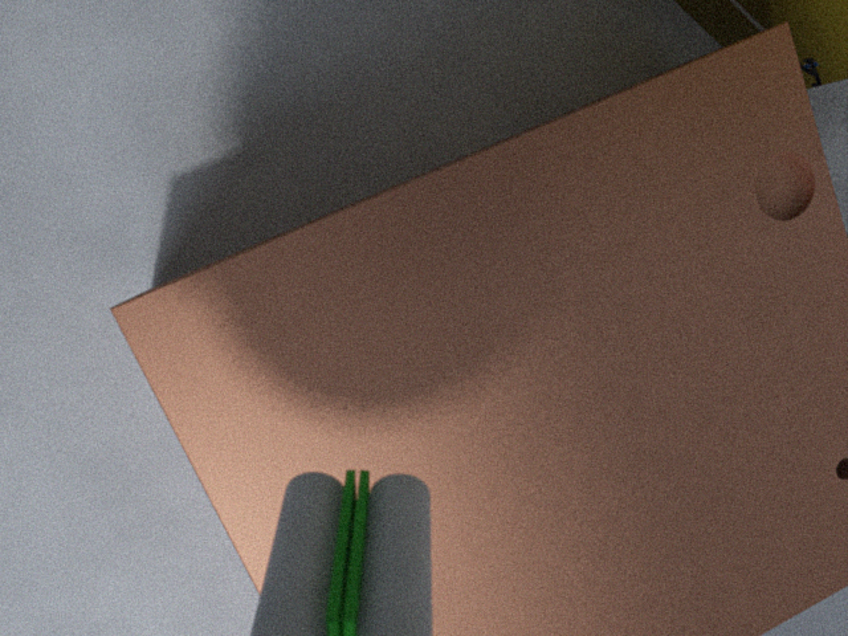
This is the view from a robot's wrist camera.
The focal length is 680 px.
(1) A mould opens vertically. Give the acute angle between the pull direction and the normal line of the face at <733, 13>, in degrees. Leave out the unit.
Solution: 90
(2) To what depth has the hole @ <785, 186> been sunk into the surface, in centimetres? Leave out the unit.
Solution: 0.3
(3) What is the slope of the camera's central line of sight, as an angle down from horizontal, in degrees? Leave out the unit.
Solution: 76
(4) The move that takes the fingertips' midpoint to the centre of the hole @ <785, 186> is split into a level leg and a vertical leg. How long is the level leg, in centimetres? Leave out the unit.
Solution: 14.8
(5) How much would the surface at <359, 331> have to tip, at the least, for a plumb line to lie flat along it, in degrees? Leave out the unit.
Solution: 90
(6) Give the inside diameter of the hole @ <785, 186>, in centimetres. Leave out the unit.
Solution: 2.0
